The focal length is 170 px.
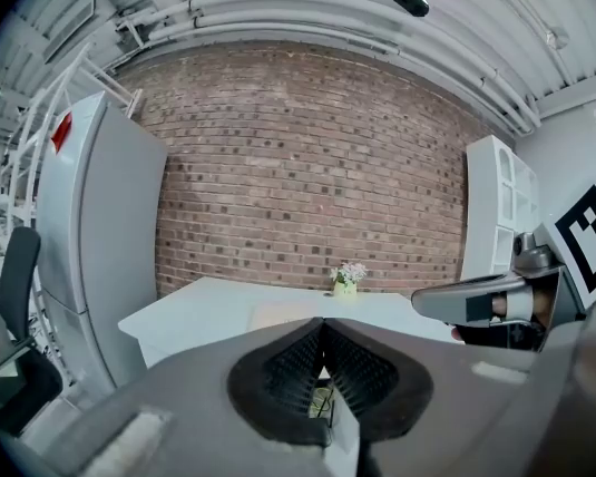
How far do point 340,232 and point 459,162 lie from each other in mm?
1176

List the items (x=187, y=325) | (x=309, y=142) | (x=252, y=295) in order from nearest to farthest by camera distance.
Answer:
1. (x=187, y=325)
2. (x=252, y=295)
3. (x=309, y=142)

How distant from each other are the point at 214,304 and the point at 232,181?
652 millimetres

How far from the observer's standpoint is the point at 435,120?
2.895ft

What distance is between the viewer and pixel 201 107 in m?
0.872

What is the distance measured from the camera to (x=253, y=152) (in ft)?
2.950

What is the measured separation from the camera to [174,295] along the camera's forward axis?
2.085ft

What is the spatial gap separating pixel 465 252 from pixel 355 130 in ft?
3.887

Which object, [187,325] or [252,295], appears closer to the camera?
[187,325]

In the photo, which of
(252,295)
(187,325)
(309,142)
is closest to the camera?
(187,325)

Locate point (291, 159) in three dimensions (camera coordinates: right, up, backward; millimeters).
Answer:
(-44, 446, -904)

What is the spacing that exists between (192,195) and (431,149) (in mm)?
1626

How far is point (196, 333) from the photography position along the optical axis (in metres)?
0.434

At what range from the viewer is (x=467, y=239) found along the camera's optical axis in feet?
2.887

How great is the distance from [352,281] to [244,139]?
39.11 inches

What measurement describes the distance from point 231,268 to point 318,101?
1142 mm

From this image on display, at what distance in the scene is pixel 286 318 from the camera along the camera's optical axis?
49.8 cm

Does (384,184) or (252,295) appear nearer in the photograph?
(252,295)

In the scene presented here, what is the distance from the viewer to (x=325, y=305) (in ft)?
2.405

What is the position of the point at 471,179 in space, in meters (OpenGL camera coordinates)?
(1.312, 0.457, -0.847)

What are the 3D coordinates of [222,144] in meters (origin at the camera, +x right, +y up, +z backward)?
(-0.460, 0.554, -0.894)

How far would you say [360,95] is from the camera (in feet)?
2.867

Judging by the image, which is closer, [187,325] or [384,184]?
[187,325]
